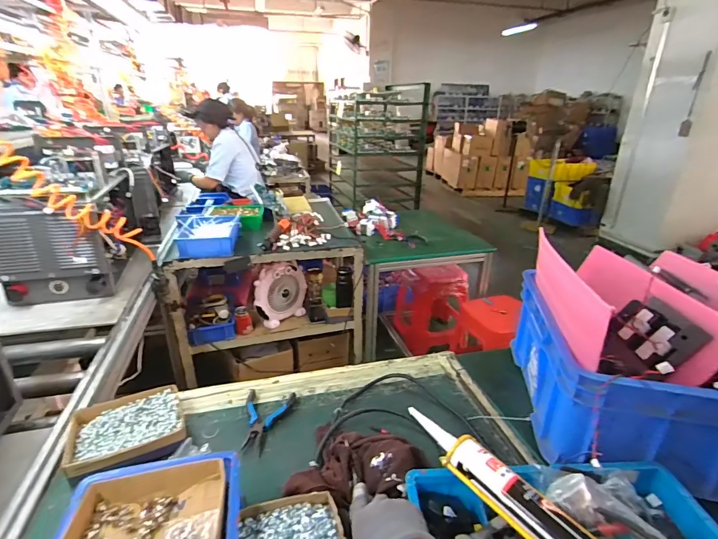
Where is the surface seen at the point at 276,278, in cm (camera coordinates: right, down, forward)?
(-38.4, 4.4, 184.6)

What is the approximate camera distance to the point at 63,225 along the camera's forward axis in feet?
3.618

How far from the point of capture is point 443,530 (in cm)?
51.3

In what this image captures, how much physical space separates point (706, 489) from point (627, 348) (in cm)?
23.9

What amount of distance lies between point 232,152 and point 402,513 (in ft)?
8.100

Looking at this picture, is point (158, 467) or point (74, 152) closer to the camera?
point (158, 467)

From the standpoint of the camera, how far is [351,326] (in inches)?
76.60

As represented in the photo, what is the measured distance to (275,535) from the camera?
0.523 m

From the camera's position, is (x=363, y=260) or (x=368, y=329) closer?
(x=363, y=260)

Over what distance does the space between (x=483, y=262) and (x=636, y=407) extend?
4.824 feet

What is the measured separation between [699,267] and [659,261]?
124mm

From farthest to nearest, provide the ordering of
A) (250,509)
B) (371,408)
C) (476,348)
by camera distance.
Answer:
(476,348)
(371,408)
(250,509)

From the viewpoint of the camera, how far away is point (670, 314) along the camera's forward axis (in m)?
0.687

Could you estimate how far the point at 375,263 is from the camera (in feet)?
5.963

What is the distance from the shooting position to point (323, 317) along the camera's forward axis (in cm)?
202.4

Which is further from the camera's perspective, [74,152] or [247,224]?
[247,224]

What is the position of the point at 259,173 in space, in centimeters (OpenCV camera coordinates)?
(-65.5, -62.9, 261.0)

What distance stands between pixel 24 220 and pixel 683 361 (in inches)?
61.05

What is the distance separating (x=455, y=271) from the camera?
2373 millimetres

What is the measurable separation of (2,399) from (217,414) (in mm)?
405

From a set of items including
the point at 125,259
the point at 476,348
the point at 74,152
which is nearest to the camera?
the point at 74,152

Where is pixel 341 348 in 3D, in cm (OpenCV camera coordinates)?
(-9.4, 42.5, 213.2)

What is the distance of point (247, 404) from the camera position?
2.594 ft
